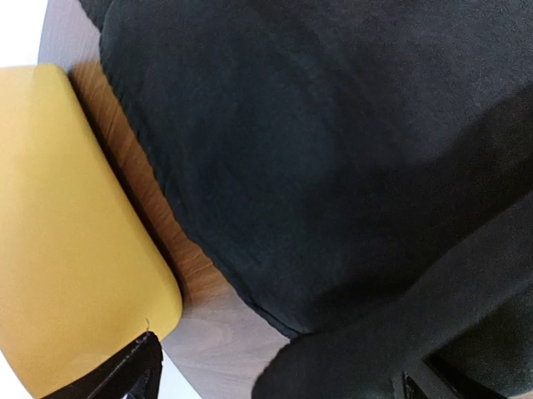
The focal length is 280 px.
Left of the end effector or right of it, where's the black cloth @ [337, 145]?
Right for the black cloth.
up or down in the picture so the gripper points at the black cloth
Move the hand up.
